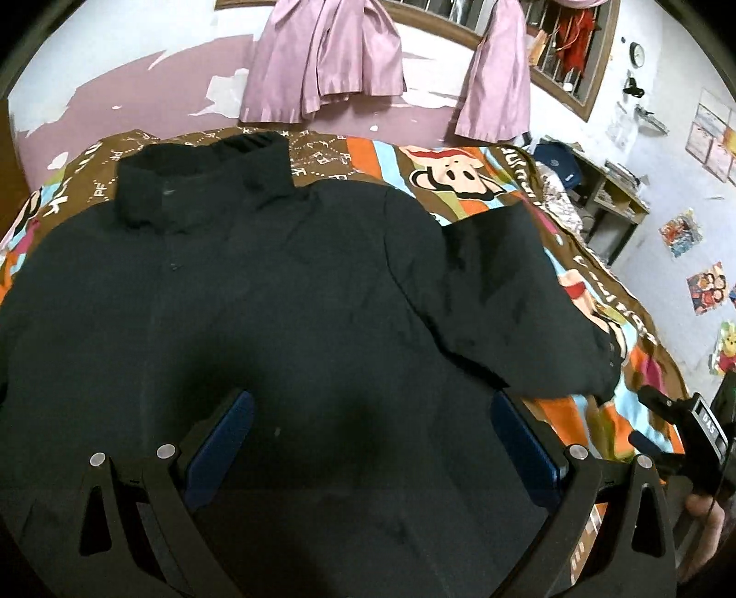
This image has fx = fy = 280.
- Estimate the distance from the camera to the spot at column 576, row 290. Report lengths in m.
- 0.456 metres.
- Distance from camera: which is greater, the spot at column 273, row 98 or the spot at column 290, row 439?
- I think the spot at column 273, row 98.
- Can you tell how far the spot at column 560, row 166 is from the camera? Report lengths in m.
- About 0.867 metres.
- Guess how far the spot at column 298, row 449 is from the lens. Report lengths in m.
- It's 0.141 metres away.
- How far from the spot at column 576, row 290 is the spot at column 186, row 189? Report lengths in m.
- Roughly 0.648 metres in a straight line.
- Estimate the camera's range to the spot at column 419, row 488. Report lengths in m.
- It's about 0.137 metres away.
